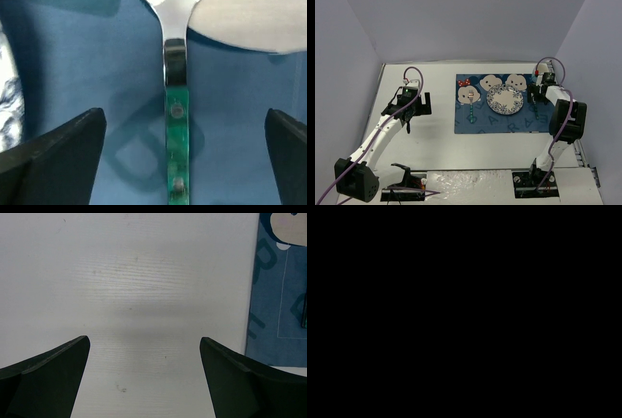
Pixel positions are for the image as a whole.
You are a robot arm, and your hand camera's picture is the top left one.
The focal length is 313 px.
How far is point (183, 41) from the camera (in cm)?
15.3
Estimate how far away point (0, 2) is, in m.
0.141
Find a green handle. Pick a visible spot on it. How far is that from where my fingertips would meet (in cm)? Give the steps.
Where the fingertips would meet: pixel (183, 114), depth ≈ 14.9 cm
Green handle: pixel (178, 155), depth ≈ 16.9 cm
Ahead = object depth − fingertip depth = 16.9 − 14.9 = 2.0 cm
Right of the fingertips ≈ -0.3 cm
Down from the fingertips ≈ 2.5 cm
Distance = √(ahead² + right² + down²) = √(2.0² + (-0.3)² + 2.5²) = 3.2 cm
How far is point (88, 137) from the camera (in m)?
0.126
